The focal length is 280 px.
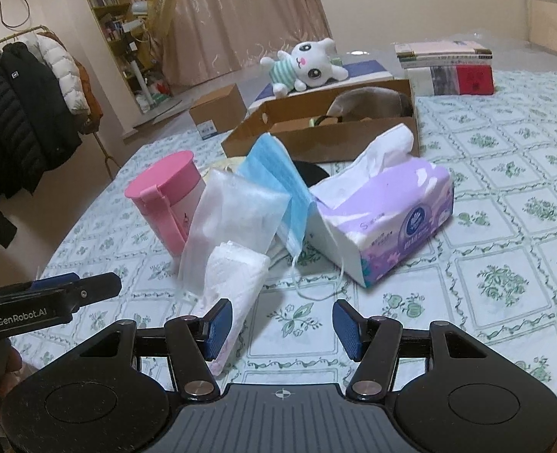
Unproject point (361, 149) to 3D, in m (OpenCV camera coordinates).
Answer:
(0.124, -0.116, 0.407)

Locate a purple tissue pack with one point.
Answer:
(390, 216)

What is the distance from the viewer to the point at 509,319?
0.170m

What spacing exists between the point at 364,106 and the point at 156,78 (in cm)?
222.7

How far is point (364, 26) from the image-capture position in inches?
44.97

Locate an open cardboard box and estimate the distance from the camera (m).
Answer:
(321,128), 0.407 m

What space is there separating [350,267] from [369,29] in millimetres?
1428

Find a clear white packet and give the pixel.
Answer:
(233,216)

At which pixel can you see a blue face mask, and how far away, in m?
(283, 178), 0.300 m

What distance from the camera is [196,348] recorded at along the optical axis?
0.073m

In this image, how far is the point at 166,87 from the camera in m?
2.115

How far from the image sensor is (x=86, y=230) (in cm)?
59.5

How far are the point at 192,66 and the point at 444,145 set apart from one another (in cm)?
229.3

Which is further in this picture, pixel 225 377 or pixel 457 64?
pixel 457 64

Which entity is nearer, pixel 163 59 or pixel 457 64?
pixel 457 64

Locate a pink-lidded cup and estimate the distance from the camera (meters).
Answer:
(167, 198), 0.275 meters

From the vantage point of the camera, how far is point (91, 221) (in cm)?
62.3

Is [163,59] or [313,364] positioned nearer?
[313,364]

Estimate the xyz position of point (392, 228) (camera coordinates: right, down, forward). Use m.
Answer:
(0.094, 0.001, 0.226)

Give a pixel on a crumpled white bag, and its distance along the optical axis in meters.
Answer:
(233, 274), 0.251 meters

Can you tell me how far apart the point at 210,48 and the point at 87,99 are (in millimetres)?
1257

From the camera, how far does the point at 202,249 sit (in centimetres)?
27.7

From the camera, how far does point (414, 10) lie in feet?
3.351
